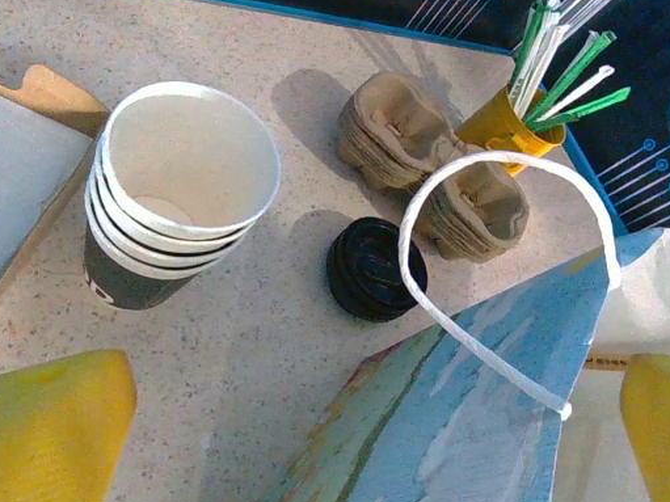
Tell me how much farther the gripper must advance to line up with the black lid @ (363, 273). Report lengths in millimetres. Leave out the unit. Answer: 292
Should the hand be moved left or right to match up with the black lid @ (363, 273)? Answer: left
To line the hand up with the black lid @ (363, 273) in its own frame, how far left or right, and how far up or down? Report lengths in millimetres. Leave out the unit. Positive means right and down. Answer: -11, 188
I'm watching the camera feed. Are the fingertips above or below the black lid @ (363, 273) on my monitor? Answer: below
